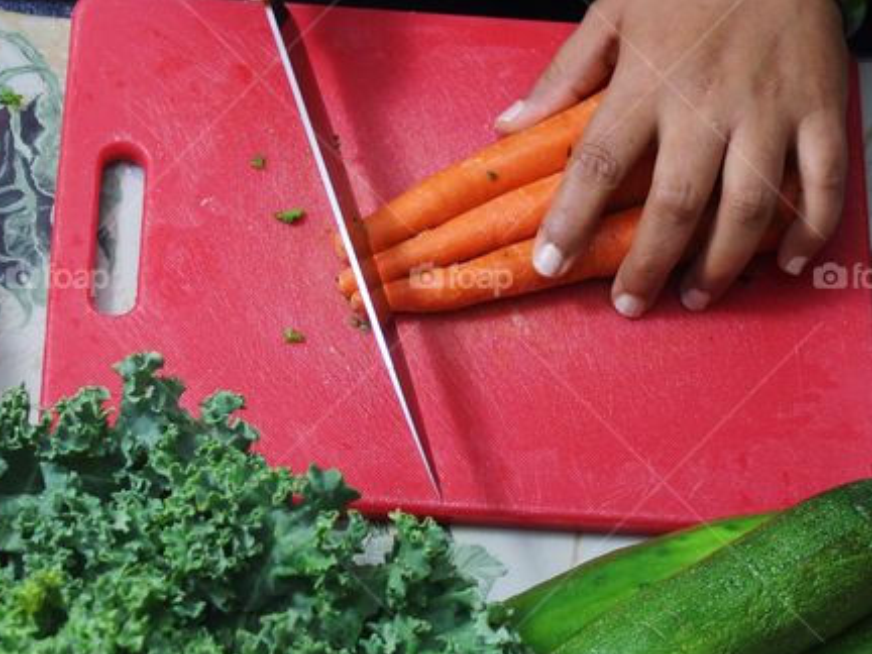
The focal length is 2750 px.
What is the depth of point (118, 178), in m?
1.070
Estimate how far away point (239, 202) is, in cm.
105.8
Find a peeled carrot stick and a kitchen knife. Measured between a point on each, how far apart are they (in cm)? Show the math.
Peeled carrot stick: pixel (523, 275), depth ≈ 103.7 cm
Kitchen knife: pixel (348, 229), depth ≈ 102.7 cm
Offset across the image ≈ 6.8 cm
Depth offset = 103.7 − 102.7 = 1.0 cm
Distance = √(offset across the image² + depth offset²) = √(6.8² + 1.0²) = 6.9 cm
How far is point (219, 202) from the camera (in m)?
1.057
